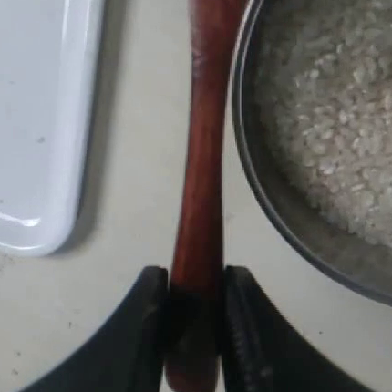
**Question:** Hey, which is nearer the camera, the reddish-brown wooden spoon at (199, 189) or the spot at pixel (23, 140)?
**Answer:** The reddish-brown wooden spoon at (199, 189), by the look of it.

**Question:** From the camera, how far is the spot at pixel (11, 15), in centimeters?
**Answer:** Its depth is about 20.5 cm.

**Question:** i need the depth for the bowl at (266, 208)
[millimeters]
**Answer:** I'd estimate 145 mm.

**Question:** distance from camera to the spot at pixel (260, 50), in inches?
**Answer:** 5.5 in from the camera.

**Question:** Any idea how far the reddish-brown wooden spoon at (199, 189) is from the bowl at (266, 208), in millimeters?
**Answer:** My estimate is 51 mm.

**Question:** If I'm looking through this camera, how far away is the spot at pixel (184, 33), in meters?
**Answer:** It's roughly 0.193 m from the lens.

